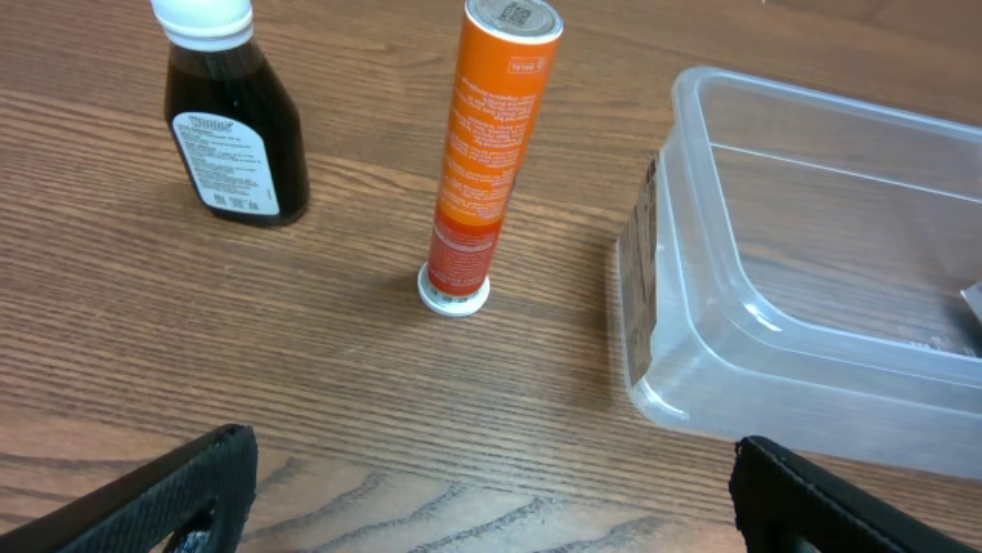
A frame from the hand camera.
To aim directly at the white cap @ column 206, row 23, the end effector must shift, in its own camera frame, up.
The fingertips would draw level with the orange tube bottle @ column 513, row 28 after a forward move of 0.074 m.
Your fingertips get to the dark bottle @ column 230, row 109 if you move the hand 0.099 m to the left, 0.047 m up and 0.125 m forward.
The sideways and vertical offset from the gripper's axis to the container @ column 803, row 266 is 0.187 m to the right and 0.053 m down.
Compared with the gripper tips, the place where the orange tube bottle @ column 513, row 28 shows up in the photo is higher.
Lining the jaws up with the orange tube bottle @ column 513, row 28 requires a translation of 0.006 m to the right and 0.074 m up.
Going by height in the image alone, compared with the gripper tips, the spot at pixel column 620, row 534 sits lower.
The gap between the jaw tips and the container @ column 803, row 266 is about 0.280 m.
